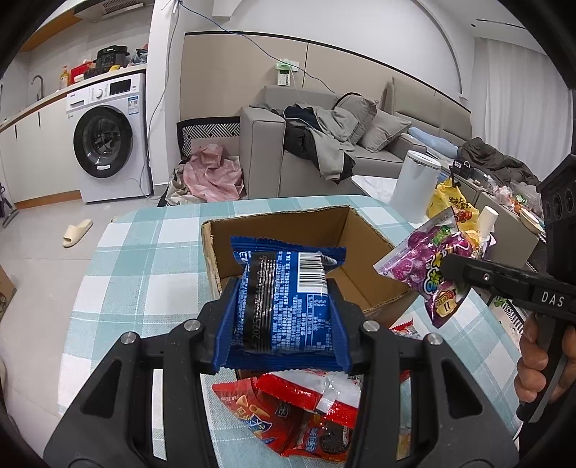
Q1. Determine the additional camera distance of the surface at [297, 77] over the surface at [118, 115]. [metres]
A1. around 0.80m

Q2. Looking at this photo, would you say the surface at [223, 115] is nearer to the camera than the surface at [216, 211]?
A2. no

Q3. If I'm looking through this camera, how far away is the surface at [409, 55] (metres)?
A3. around 1.97m

Q4. depth from camera for the surface at [117, 161]
[metres]
A4. around 1.36m

Q5. How far does the camera sit from the surface at [392, 267] (metres)?
A5. around 0.24m

